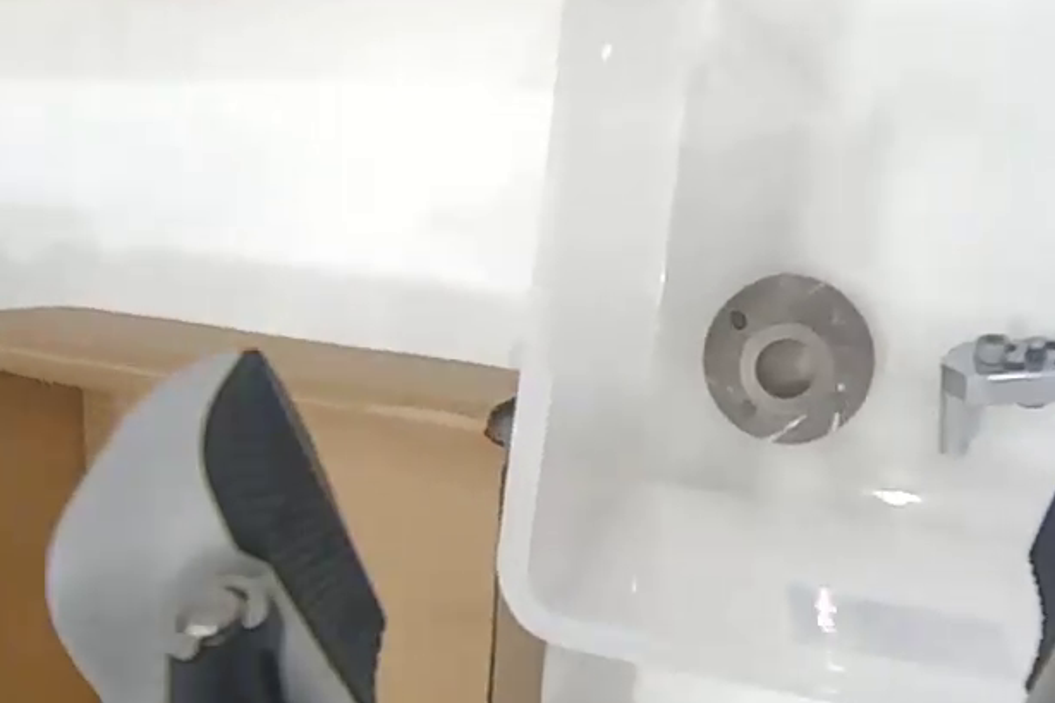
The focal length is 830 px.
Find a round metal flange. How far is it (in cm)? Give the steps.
Pixel: (789, 354)
Endpoints: (718, 410), (856, 310)
Apparent size = √((856 − 718)² + (410 − 310)²) = 170 px
True size ≈ 5.4 cm
Depth = focal length × true size / apparent size = 830 × 5.4 / 170 = 26.4 cm
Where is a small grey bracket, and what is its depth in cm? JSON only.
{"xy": [1007, 382], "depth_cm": 23.8}
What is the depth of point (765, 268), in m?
0.269
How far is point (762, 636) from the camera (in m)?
0.204
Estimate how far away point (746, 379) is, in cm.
26.2
